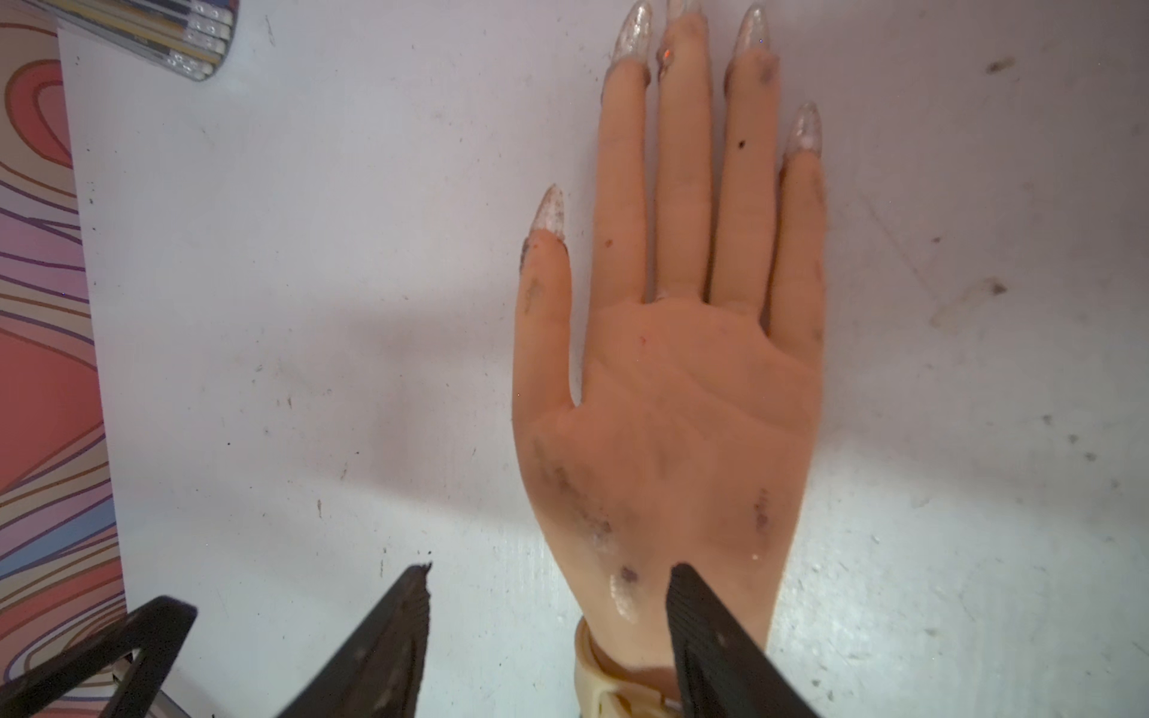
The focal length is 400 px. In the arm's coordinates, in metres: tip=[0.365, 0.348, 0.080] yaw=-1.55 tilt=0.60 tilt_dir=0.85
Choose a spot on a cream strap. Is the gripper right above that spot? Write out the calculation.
Cream strap: at (612, 696)
Going straight down, the gripper lands at: (638, 490)
Offset right in the image ≈ 0.004 m
Offset up in the image ≈ -0.044 m
Image right, in the arm's axes = (cos(yaw), sin(yaw)) = (cos(-1.55), sin(-1.55)) = (0.021, -1.000)
Image up, in the arm's axes = (-sin(yaw), cos(yaw)) = (1.000, 0.021)
Move = offset right × image right + offset up × image up = 0.004 × (0.021, -1.000) + (-0.044) × (1.000, 0.021) = (-0.044, -0.005) m
Goal = tip + move = (0.365, 0.348) + (-0.044, -0.005) = (0.321, 0.343) m
Length of the move = √((-0.044)² + (-0.005)²) = 0.044 m
Lined up (within 0.02 m)? 0.044 ≥ 0.02, so no
